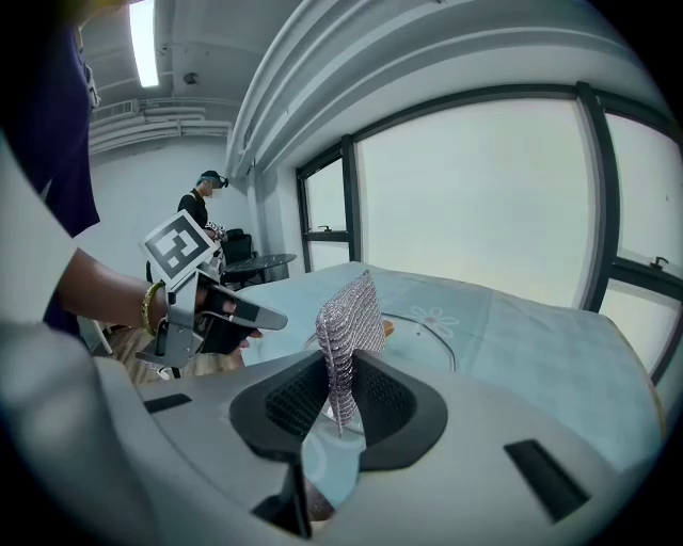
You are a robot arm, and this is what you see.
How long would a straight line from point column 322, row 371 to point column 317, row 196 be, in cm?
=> roughly 197.5 cm
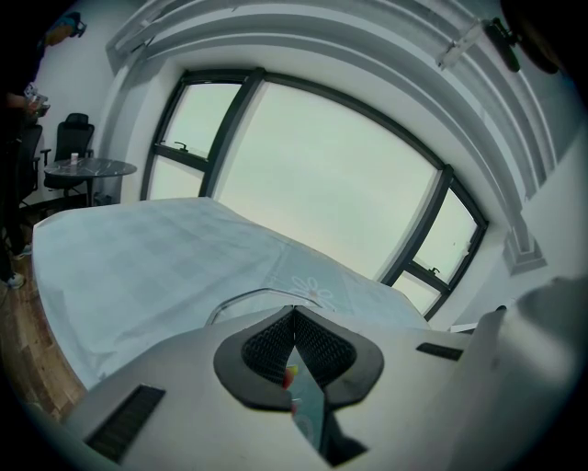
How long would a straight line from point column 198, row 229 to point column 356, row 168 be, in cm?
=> roughly 101.0 cm
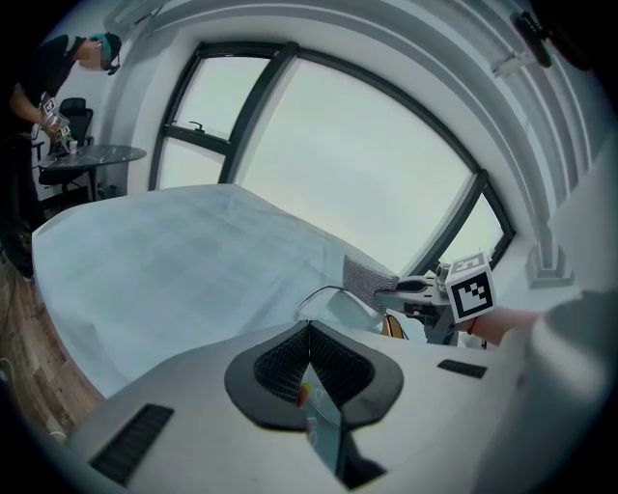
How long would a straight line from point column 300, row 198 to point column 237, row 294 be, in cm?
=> roughly 90.6 cm
